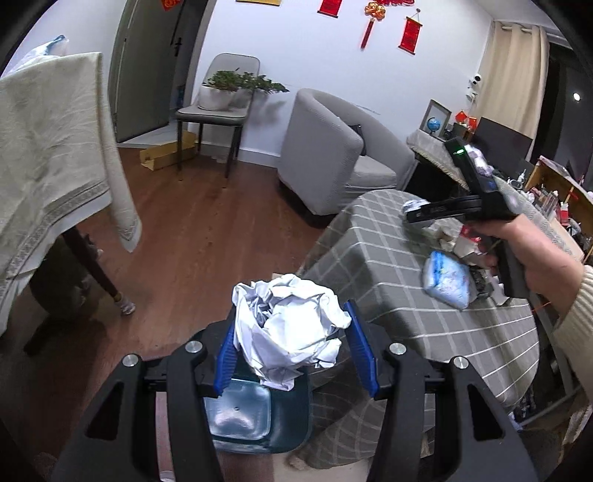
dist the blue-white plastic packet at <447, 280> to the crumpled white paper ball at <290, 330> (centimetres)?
22.7 cm
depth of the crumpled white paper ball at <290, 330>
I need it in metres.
Depth: 0.098 m.
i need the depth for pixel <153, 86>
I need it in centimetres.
It's 156.1 cm away.
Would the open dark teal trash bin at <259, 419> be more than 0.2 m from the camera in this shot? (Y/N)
Y
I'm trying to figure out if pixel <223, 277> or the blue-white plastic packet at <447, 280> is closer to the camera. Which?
It's the blue-white plastic packet at <447, 280>.
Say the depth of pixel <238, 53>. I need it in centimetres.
Depth: 111.6 cm.
